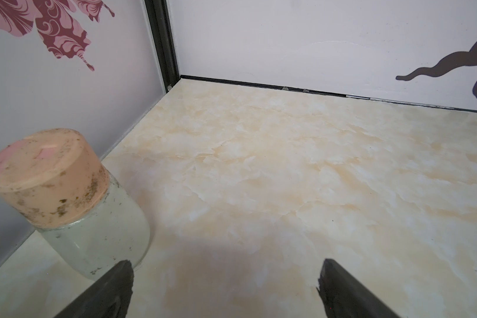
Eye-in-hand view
How far must I translate sideways so my jaws align with the peach lid located at [62, 180]? (in centimetres) 9.0 left
Work out how far the peach lid located at [62, 180] is from the camera's viewpoint. (in centimetres) Just the number. 10.9
Looking at the wrist camera feed, what's the up/down separation between the peach lid located at [62, 180] and the gripper's pointing line? (in centimetres) 2.9 up
